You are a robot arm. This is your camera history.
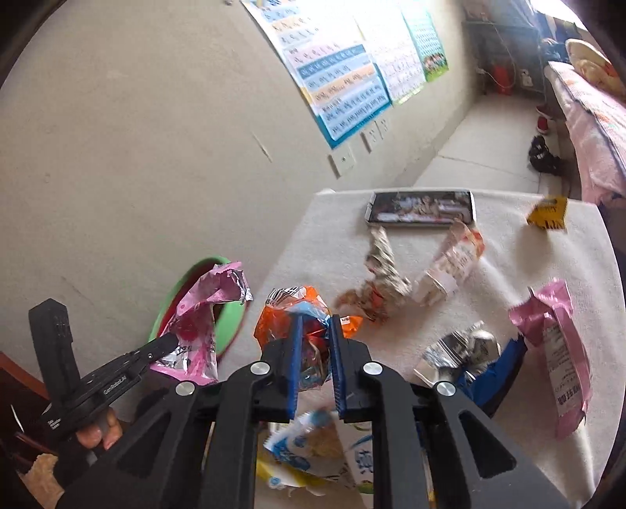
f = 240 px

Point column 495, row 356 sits 14.7 centimeters from the camera.
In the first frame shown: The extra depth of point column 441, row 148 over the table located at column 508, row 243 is 88.6 centimeters.
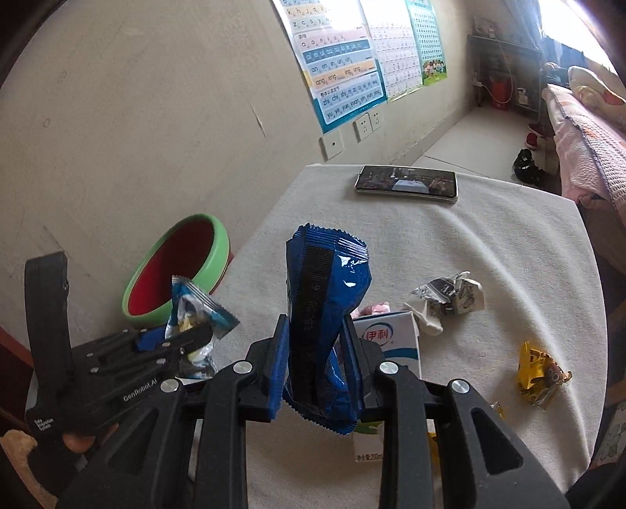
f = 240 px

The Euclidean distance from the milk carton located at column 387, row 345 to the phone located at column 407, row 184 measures 26.8 centimeters.
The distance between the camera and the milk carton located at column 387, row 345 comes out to 14.5 centimeters.
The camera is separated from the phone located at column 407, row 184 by 32.9 centimeters.
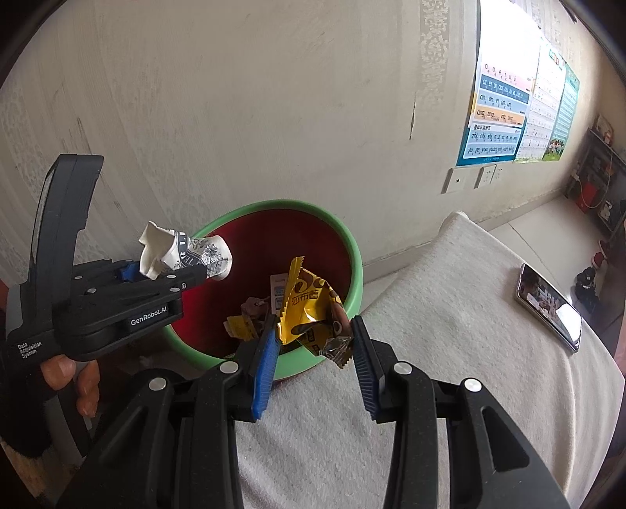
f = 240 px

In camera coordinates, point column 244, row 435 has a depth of 17.5 centimeters.
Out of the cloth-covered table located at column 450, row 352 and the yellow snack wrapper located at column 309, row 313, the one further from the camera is the cloth-covered table.
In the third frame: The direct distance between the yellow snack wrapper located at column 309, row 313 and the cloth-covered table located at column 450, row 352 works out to 18.6 centimeters.
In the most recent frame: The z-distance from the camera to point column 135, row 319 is 10.0 centimeters.
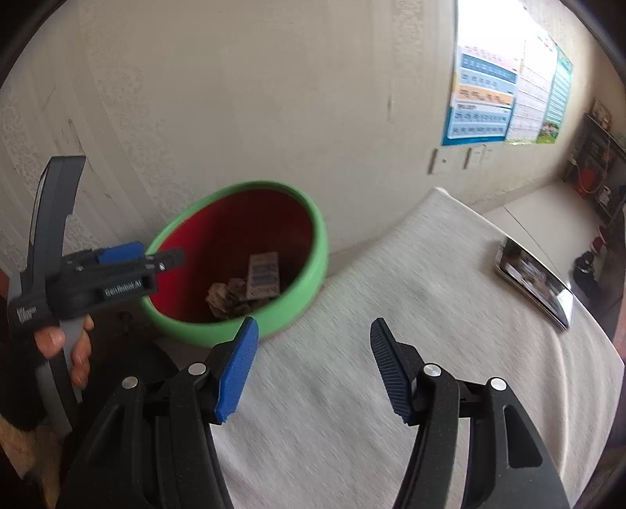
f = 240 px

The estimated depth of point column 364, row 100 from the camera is 38.9 centimeters.
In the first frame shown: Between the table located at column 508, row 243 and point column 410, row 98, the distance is 95.6 centimeters.
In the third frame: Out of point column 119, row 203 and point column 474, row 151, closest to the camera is point column 119, row 203.
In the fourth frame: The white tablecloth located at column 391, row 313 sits 23.3 centimeters from the camera.
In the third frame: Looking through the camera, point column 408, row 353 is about 21.7 centimeters away.
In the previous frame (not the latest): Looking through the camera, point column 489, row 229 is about 91.0 centimeters away.
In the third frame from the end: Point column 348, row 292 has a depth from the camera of 10.3 centimeters.
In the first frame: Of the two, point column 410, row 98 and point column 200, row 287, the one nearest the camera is point column 200, row 287.
